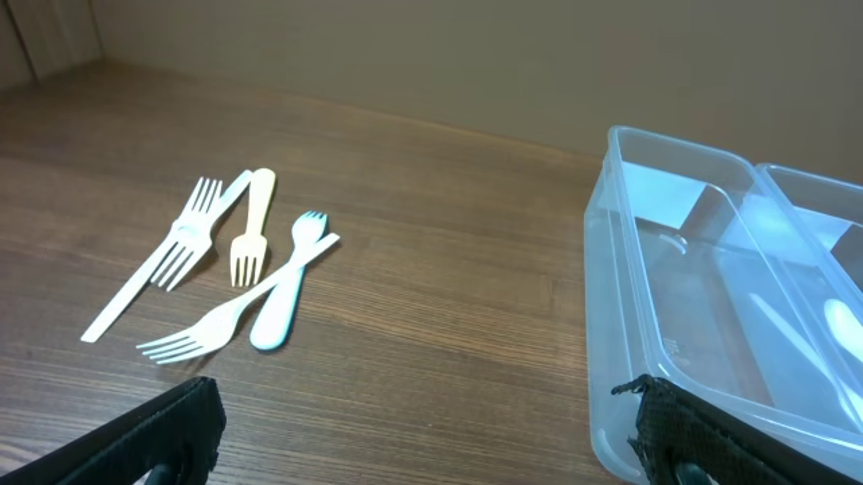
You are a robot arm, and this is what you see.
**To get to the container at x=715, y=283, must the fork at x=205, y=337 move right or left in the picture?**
right

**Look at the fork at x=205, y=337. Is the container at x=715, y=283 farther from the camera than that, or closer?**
farther

